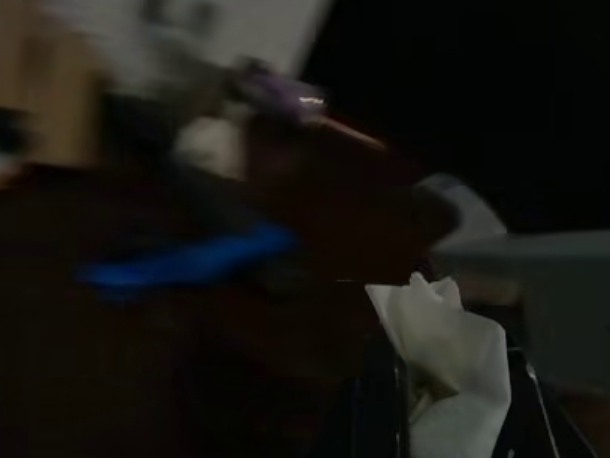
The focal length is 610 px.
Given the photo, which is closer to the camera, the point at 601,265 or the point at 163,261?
the point at 601,265

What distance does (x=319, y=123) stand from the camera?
2.917ft

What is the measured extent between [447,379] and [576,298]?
0.102m

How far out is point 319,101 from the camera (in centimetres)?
78.7

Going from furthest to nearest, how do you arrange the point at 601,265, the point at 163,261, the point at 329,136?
the point at 329,136
the point at 163,261
the point at 601,265

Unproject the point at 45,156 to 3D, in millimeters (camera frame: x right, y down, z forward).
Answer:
(-174, -49, 437)

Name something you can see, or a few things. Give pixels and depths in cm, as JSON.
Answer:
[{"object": "crumpled white tissue", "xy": [446, 377], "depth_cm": 8.5}]

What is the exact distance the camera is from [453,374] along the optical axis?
8.4cm

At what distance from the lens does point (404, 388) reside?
0.083m

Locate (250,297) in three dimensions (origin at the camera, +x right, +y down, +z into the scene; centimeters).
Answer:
(-3.4, 4.5, 40.5)

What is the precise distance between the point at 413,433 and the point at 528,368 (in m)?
0.020

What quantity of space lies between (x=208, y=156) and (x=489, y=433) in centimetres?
48.1

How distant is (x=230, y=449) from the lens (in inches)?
11.03

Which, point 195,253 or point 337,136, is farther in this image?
point 337,136

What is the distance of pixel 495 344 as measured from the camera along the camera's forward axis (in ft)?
0.280

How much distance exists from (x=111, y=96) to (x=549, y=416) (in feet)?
1.700

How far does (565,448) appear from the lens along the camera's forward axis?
0.073 metres

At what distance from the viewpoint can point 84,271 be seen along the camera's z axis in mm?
360
